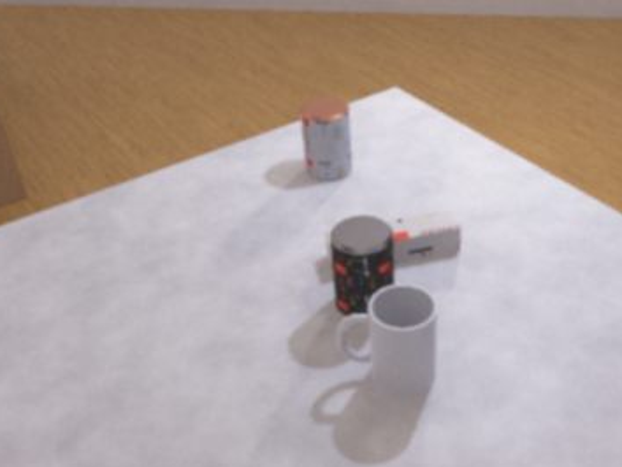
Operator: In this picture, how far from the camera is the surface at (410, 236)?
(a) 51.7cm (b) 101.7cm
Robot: (b)
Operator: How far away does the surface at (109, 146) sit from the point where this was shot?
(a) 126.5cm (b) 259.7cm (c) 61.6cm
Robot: (b)
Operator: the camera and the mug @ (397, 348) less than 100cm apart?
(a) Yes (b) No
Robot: (a)
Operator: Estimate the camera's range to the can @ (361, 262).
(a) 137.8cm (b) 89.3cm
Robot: (b)
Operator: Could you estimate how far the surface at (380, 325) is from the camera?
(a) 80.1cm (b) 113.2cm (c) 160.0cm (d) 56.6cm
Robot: (a)
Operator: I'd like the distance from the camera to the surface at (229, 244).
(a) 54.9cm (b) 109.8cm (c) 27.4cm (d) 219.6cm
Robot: (b)
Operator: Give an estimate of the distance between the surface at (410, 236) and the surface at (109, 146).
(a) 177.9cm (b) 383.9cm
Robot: (a)
